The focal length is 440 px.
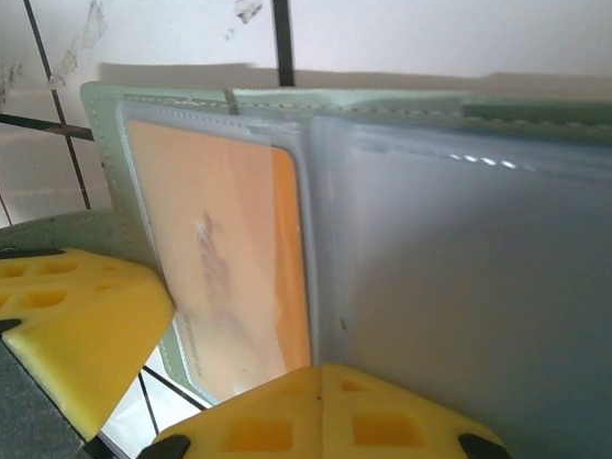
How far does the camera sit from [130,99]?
4.14 inches

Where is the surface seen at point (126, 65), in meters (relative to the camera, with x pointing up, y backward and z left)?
(0.041, -0.109, 0.045)

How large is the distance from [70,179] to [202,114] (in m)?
0.094

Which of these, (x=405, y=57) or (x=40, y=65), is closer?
(x=405, y=57)

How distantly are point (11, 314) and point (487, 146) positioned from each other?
4.23 inches

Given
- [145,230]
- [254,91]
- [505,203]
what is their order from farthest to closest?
[145,230] → [254,91] → [505,203]

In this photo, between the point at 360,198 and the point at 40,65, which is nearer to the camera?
the point at 360,198

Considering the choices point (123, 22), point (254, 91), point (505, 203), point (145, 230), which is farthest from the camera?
point (145, 230)

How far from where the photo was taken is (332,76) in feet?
0.240

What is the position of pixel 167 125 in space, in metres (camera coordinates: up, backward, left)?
(0.023, -0.098, 0.031)

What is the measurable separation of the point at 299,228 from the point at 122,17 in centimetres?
6.9

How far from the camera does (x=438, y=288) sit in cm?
6.9

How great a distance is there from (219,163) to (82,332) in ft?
0.179

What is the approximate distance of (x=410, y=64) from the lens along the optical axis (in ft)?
0.210

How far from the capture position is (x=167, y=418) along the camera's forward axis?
193 mm

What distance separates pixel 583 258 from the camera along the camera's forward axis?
0.178 feet

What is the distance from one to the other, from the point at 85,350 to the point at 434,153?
0.093m

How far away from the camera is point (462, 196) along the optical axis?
6.1 cm

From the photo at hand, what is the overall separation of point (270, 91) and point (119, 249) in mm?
84

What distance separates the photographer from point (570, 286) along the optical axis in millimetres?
56

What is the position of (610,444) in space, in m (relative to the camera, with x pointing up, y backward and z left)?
(-0.031, -0.062, -0.044)

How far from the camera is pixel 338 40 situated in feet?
0.229

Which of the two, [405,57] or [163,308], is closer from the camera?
[405,57]
